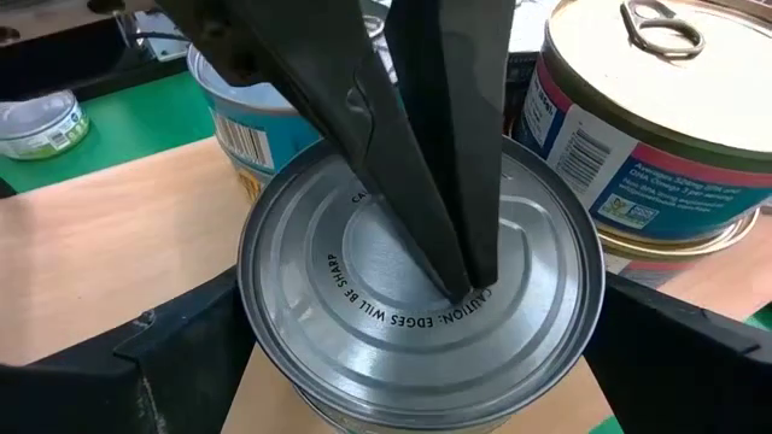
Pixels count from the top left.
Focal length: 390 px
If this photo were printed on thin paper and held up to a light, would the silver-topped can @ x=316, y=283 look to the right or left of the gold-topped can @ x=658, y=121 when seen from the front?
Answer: Left
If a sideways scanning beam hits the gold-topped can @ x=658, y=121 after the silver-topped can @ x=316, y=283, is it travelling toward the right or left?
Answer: Right
